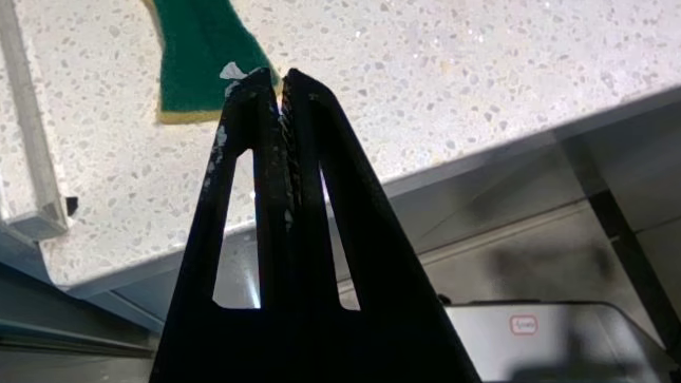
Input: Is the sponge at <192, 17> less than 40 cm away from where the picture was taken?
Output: yes
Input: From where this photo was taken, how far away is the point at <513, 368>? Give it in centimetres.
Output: 93.1 cm
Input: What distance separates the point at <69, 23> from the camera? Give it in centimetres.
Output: 31.5 cm
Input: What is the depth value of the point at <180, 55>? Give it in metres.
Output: 0.311 m
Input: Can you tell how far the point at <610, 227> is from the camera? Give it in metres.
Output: 1.152 m
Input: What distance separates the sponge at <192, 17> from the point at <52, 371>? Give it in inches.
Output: 9.5 in
